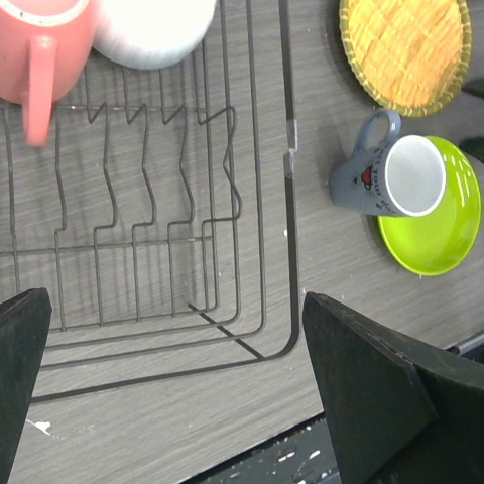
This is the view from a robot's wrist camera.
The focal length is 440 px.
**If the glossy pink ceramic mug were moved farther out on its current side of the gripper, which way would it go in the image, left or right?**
left

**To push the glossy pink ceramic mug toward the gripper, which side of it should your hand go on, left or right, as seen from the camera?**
left

